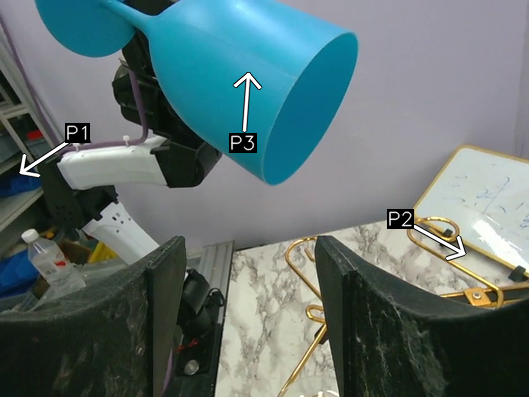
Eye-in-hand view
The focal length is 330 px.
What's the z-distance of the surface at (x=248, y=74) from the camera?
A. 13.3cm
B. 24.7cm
A.
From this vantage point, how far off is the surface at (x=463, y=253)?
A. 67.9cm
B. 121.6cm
A.
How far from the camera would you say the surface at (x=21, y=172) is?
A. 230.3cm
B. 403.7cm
A.
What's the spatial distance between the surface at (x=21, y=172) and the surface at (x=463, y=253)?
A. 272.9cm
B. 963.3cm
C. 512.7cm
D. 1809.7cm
A.
